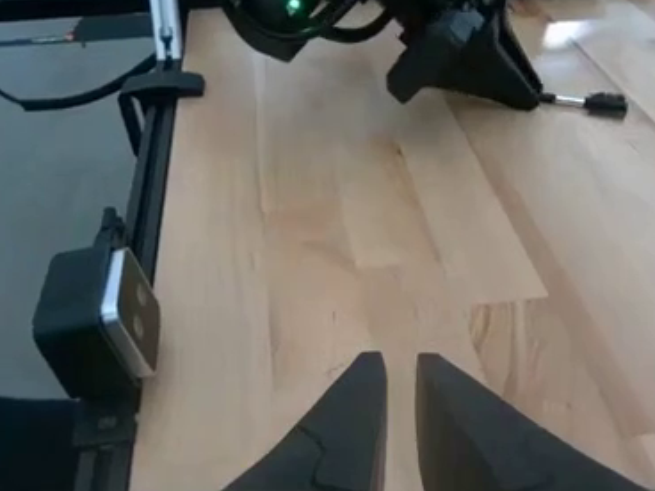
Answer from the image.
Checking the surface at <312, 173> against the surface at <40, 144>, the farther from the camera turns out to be the surface at <40, 144>.
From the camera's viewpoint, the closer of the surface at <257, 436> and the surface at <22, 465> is the surface at <257, 436>.
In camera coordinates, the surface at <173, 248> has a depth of 32.0cm.
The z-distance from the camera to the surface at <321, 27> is 37.0cm.
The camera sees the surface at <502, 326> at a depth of 27.1cm.
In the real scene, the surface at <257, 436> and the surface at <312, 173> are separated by 18.3cm, point to point.
